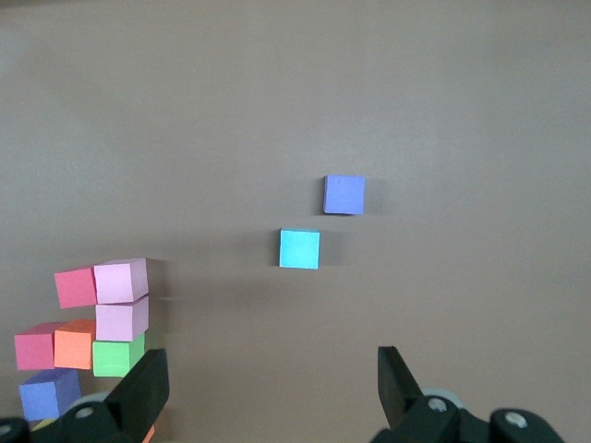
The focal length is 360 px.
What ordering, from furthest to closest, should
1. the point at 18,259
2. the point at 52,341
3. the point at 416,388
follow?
1. the point at 18,259
2. the point at 52,341
3. the point at 416,388

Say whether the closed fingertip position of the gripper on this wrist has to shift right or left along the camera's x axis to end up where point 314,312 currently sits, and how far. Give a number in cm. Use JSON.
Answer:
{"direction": "right", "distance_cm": 4.1}

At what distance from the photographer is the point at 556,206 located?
61.1 centimetres

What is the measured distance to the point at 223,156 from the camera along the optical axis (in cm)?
61.2

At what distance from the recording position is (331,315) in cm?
63.1

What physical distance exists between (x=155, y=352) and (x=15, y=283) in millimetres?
665

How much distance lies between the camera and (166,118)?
1.995 feet

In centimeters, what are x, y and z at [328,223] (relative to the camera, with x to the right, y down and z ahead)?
(5.3, 0.1, 61.8)

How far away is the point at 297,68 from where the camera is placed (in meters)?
0.600

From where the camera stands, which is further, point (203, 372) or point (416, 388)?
point (203, 372)

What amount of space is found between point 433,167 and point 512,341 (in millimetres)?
342

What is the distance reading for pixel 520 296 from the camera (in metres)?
0.625

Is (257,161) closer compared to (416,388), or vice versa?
(416,388)

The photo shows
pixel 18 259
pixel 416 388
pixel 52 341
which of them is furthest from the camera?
pixel 18 259

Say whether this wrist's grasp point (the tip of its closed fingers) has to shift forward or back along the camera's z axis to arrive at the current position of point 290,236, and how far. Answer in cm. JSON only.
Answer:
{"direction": "forward", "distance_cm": 39.9}

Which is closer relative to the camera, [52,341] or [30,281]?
[52,341]

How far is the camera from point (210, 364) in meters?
0.640

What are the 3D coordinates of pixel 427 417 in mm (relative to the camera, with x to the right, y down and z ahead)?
(36, 54, 99)

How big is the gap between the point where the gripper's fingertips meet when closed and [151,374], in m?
0.053

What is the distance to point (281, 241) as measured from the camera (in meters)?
0.564

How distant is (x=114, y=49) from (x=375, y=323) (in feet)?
2.135

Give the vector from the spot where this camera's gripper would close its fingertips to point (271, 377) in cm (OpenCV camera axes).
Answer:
(-3.6, 21.8, 47.7)

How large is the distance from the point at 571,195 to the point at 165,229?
2.309 ft

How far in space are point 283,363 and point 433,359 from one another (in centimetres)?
26.9

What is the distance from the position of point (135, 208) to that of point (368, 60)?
473 millimetres

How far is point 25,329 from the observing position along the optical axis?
0.638m

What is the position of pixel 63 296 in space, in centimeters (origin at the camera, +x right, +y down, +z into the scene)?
(-37.7, 11.9, 57.1)
